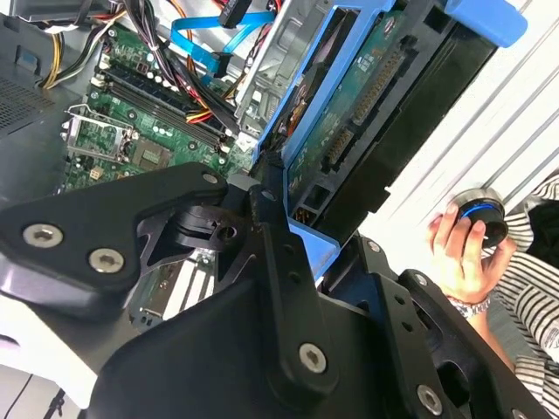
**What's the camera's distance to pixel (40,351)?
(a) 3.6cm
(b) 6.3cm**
(b)

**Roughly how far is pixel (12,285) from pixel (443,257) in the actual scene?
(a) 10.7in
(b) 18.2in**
(b)

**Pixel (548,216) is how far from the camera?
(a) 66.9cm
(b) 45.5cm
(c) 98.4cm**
(a)

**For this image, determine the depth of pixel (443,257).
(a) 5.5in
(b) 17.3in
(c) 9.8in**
(b)

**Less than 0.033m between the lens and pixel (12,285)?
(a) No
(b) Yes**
(a)

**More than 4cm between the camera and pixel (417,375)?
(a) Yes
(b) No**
(a)

